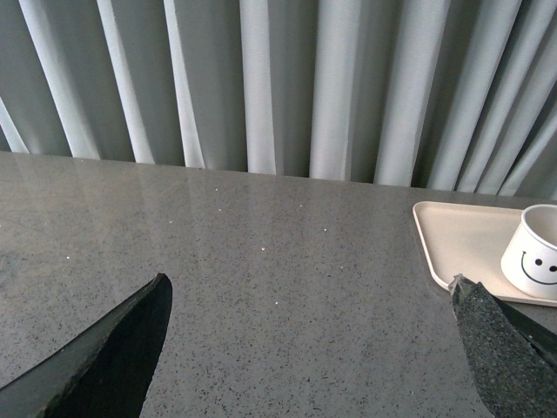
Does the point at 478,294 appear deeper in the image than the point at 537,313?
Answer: No.
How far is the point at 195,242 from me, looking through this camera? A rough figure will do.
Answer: 0.52 m.
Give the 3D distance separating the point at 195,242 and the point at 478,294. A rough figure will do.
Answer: 0.47 m.
